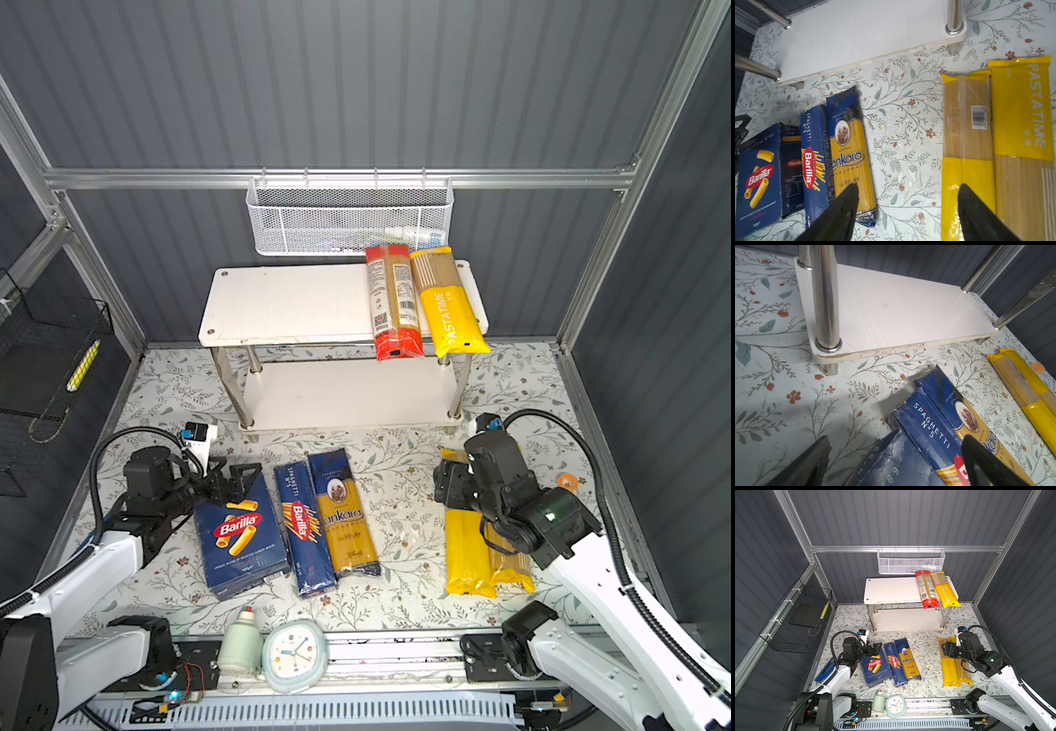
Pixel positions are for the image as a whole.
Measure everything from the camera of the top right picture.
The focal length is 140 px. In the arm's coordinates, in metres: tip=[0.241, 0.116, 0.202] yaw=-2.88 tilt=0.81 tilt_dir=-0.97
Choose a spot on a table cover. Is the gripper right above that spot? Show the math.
Table cover: at (910, 123)
Spot straight below the gripper: (939, 168)
Error right in the picture: about -0.056 m
Error up in the picture: about 0.084 m
Picture right, in the arm's axes = (cos(yaw), sin(yaw)) = (cos(-2.88), sin(-2.88)) = (-0.966, -0.259)
Picture up, in the arm's axes = (-sin(yaw), cos(yaw)) = (0.259, -0.966)
Move = error right * picture right + error up * picture up = -0.056 * (-0.966, -0.259) + 0.084 * (0.259, -0.966) = (0.076, -0.067) m
New position = tip + move = (0.241, 0.116) + (0.076, -0.067) = (0.317, 0.049) m
Distance to move = sqrt(0.076^2 + (-0.067)^2) = 0.101 m
Lined up (within 0.02 m)? 0.101 >= 0.02, so no
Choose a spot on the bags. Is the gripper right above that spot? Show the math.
Bags: at (1020, 109)
Spot straight below the gripper: (939, 168)
Error right in the picture: about 0.134 m
Error up in the picture: about 0.086 m
Picture right, in the arm's axes = (cos(yaw), sin(yaw)) = (cos(-2.88), sin(-2.88)) = (-0.966, -0.259)
Picture up, in the arm's axes = (-sin(yaw), cos(yaw)) = (0.259, -0.966)
Move = error right * picture right + error up * picture up = 0.134 * (-0.966, -0.259) + 0.086 * (0.259, -0.966) = (-0.107, -0.118) m
New position = tip + move = (0.241, 0.116) + (-0.107, -0.118) = (0.134, -0.002) m
Distance to move = sqrt((-0.107)^2 + (-0.118)^2) = 0.159 m
Lined up (within 0.02 m)? 0.159 >= 0.02, so no
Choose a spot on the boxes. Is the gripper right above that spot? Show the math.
Boxes: at (760, 173)
Spot straight below the gripper: (939, 168)
Error right in the picture: about -0.388 m
Error up in the picture: about -0.015 m
Picture right, in the arm's axes = (cos(yaw), sin(yaw)) = (cos(-2.88), sin(-2.88)) = (-0.966, -0.259)
Picture up, in the arm's axes = (-sin(yaw), cos(yaw)) = (0.259, -0.966)
Move = error right * picture right + error up * picture up = -0.388 * (-0.966, -0.259) + (-0.015) * (0.259, -0.966) = (0.371, 0.115) m
New position = tip + move = (0.241, 0.116) + (0.371, 0.115) = (0.612, 0.231) m
Distance to move = sqrt(0.371^2 + 0.115^2) = 0.388 m
Lined up (within 0.02 m)? 0.388 >= 0.02, so no
